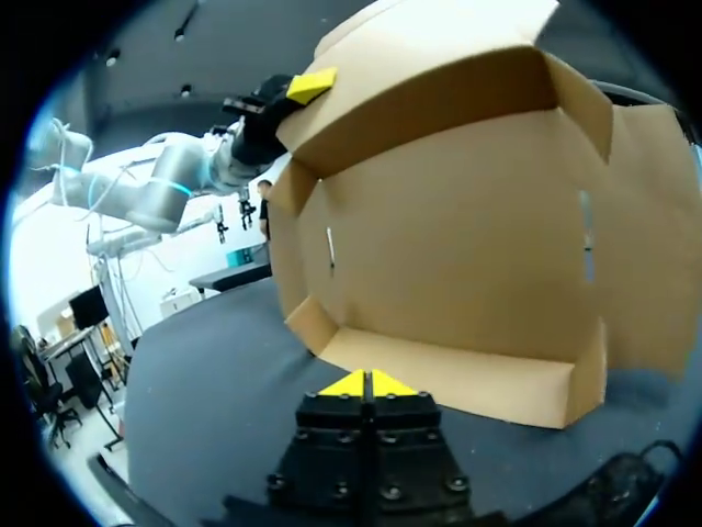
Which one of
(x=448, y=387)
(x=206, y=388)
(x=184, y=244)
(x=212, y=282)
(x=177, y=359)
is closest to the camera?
(x=448, y=387)

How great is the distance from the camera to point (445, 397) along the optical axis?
117 mm

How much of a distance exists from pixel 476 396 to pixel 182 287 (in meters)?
3.13

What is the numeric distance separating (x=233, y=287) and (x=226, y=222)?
6.929 feet

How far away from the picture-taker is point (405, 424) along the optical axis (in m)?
0.07

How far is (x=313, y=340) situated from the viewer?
0.20 meters

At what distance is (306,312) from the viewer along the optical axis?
0.20 meters

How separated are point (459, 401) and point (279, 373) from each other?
13.9 cm

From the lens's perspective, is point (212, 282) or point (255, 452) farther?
point (212, 282)

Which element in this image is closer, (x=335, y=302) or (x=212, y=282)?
(x=335, y=302)

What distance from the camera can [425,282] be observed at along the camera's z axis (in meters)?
0.15

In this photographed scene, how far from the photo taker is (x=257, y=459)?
0.09 m

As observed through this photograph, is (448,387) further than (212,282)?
No

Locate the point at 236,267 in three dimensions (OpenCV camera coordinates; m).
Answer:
(-1.099, -0.126, 1.701)

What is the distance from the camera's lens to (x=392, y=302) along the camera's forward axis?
17.5 centimetres

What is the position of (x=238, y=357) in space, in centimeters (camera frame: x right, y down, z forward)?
(-13.4, 7.8, 20.3)

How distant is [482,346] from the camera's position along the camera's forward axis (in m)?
0.13

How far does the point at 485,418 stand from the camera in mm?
93

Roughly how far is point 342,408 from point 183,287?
3094 millimetres

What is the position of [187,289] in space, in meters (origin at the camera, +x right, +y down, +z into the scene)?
(-2.107, 0.081, 2.075)

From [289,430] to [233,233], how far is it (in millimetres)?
3248

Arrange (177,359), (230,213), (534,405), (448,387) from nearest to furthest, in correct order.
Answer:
(534,405) → (448,387) → (177,359) → (230,213)

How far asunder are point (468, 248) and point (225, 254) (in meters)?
3.20
